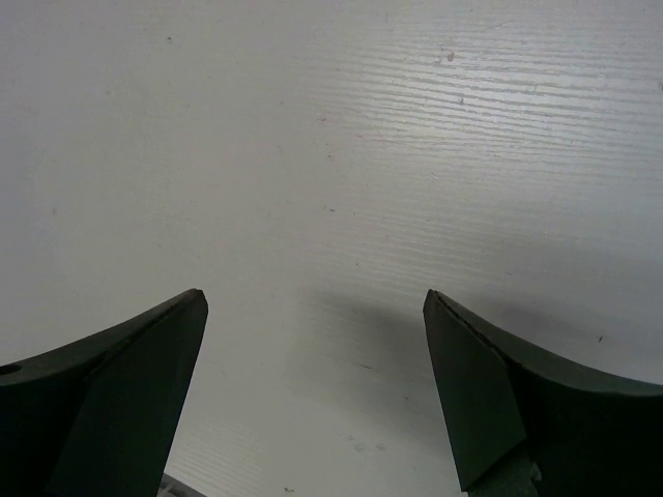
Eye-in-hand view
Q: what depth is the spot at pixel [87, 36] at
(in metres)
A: 0.300 metres.
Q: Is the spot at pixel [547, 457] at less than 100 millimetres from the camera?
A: Yes
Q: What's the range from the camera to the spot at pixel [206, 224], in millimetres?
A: Maybe 280 millimetres.
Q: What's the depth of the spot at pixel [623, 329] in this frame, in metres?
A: The camera is 0.187 metres from the spot at pixel [623, 329].
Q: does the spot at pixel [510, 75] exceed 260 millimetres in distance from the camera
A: No
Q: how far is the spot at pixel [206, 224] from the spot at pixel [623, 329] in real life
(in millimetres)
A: Roughly 247 millimetres in a straight line.
